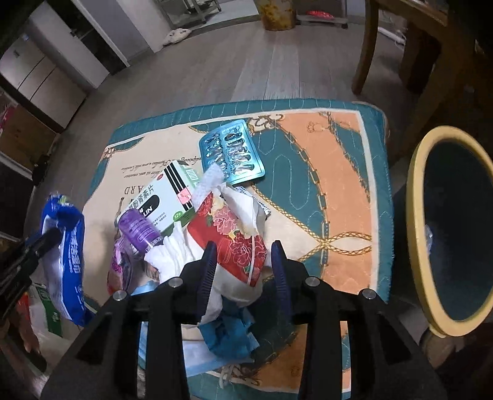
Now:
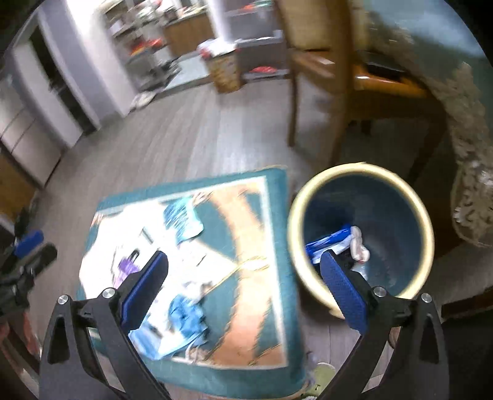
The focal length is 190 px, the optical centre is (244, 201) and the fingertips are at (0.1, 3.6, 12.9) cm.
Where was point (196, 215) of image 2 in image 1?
[254, 148]
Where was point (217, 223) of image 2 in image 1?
[289, 166]
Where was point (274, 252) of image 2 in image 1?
[378, 229]
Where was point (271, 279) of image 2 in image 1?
[371, 271]
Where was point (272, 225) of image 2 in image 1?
[375, 183]
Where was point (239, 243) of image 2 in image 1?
[323, 205]
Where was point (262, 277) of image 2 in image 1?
[357, 267]
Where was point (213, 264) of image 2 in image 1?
[279, 233]
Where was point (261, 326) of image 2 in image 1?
[339, 342]
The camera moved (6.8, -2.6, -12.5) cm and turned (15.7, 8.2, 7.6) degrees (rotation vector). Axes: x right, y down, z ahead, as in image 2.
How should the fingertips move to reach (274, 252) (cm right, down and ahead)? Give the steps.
Same point in image 1: (378, 229)
Lens distortion: too large to triangulate
Estimated depth ≈ 28.3 cm
Right of the camera ≈ 4.5 cm
Down from the camera ≈ 7.8 cm
Offset = (right, down, depth) − fingertips = (4.5, 7.8, 28.3) − (0.1, 3.6, 12.9) = (4.4, 4.2, 15.4) cm
Would closing now pinch that exact spot? no
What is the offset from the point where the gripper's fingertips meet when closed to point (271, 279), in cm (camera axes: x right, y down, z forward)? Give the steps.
Same point in image 1: (371, 271)
Lens distortion: too large to triangulate
Estimated depth ≈ 26.2 cm
Right of the camera ≈ 3.9 cm
Down from the camera ≈ 11.5 cm
Offset = (right, down, depth) − fingertips = (3.9, 11.5, 26.2) − (0.1, 3.6, 12.9) = (3.8, 7.9, 13.3) cm
Would closing now pinch that exact spot? no
